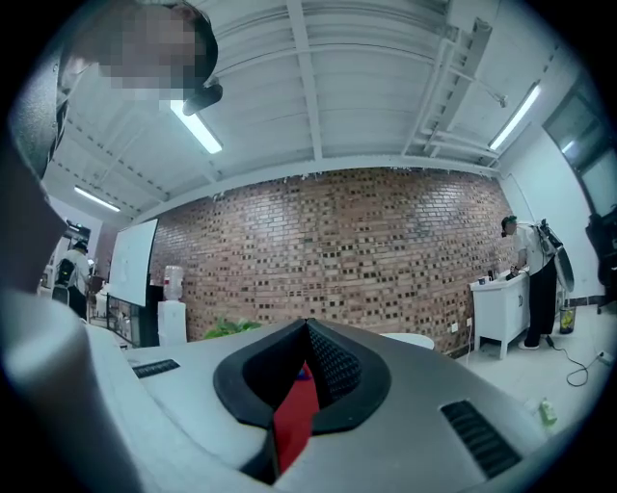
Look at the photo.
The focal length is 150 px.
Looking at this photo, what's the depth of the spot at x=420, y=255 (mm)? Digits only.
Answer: 1411
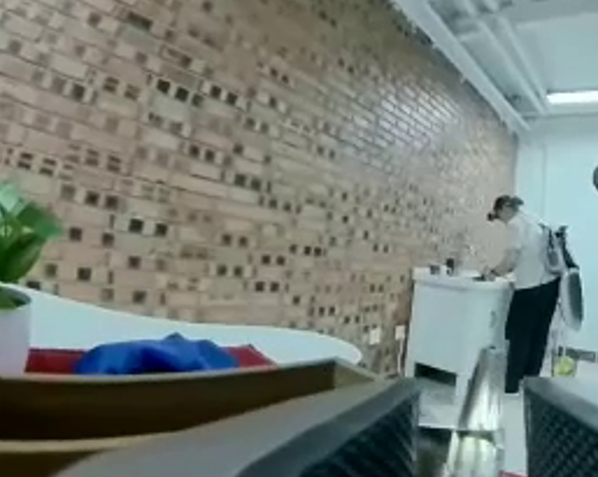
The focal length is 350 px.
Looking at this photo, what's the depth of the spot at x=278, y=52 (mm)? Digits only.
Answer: 1652
